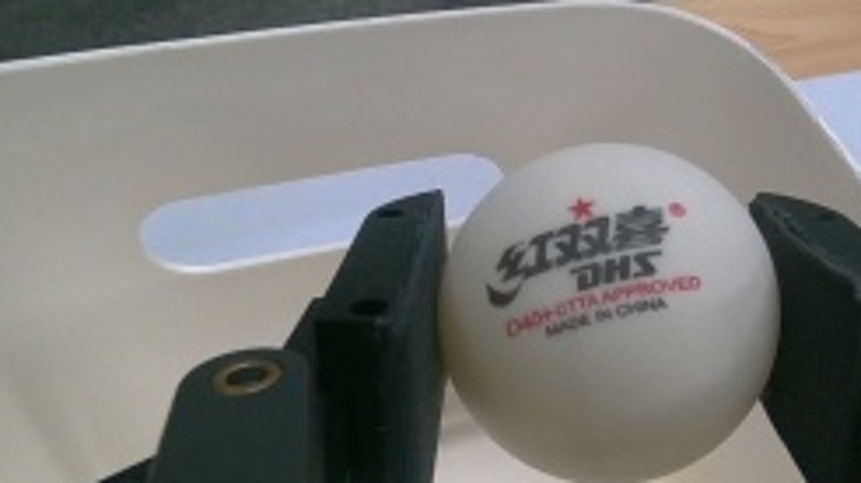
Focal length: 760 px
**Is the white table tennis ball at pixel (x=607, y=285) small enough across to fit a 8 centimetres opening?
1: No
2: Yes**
2

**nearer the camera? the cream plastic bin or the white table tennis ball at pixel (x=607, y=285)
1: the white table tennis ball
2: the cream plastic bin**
1

